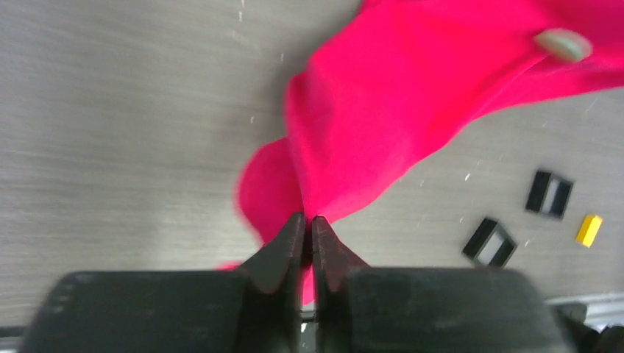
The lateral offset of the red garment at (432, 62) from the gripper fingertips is 131 mm right.
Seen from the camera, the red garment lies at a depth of 335 mm.
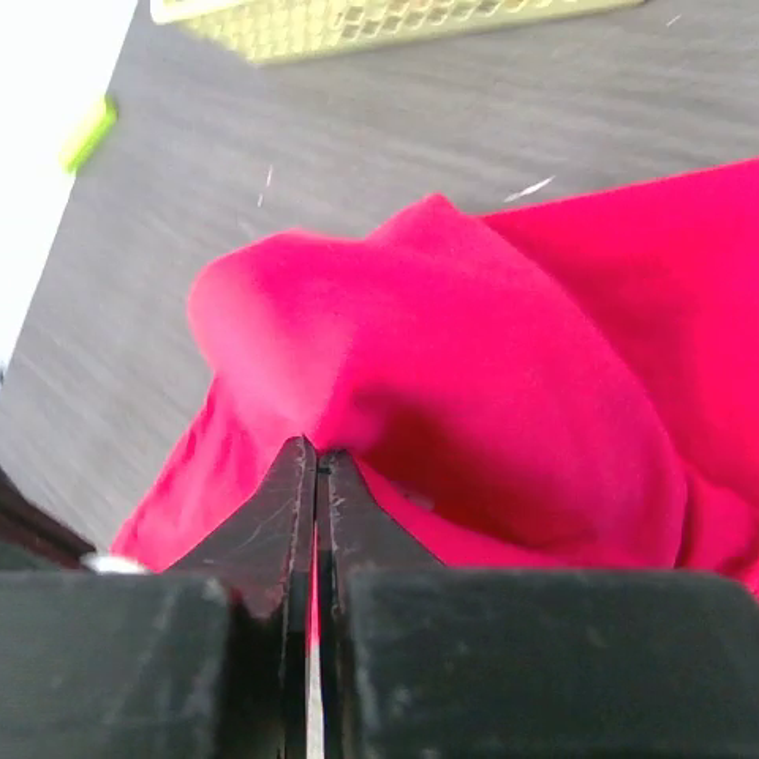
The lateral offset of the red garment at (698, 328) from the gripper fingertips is 155 mm right.
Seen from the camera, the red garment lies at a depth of 283 mm.
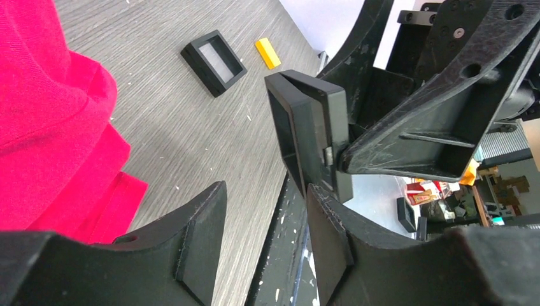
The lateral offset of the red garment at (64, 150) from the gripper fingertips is 114 mm left.
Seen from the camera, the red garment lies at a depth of 155 mm.
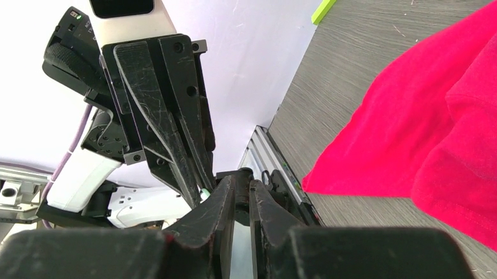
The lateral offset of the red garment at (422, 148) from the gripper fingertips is 198 mm right.
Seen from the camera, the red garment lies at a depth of 303 mm.
